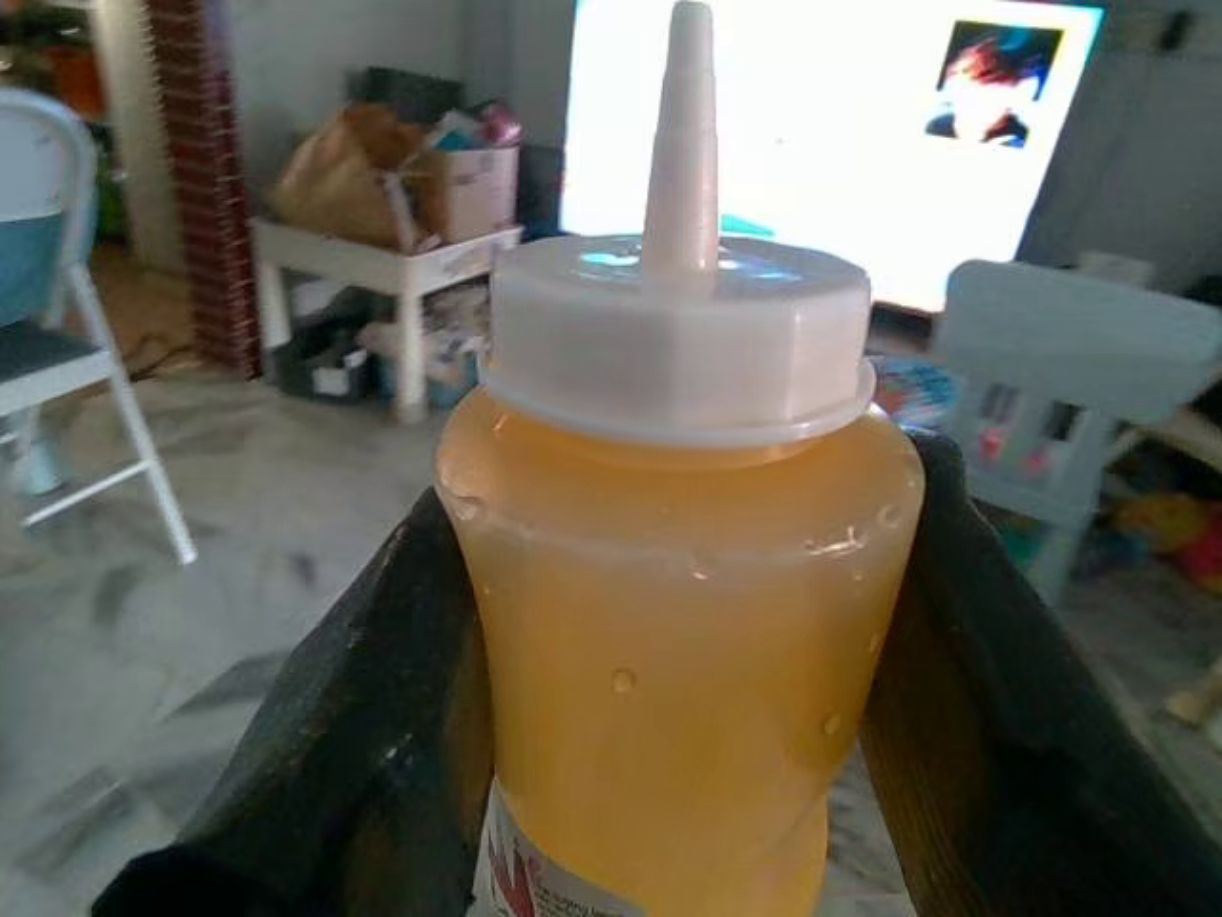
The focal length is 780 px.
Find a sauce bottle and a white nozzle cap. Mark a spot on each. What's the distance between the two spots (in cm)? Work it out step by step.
Sauce bottle: pixel (680, 495), depth ~ 6.3 cm
White nozzle cap: pixel (663, 339), depth ~ 5.8 cm
Gap across the image ~ 1.2 cm
Depth gap = 6.3 - 5.8 = 0.5 cm
Straight-line distance = sqrt(gap across the image**2 + depth gap**2) = sqrt(1.2**2 + 0.5**2) = 1.3 cm
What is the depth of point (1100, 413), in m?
1.118
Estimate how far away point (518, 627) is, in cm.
6.8
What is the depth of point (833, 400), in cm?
6.6
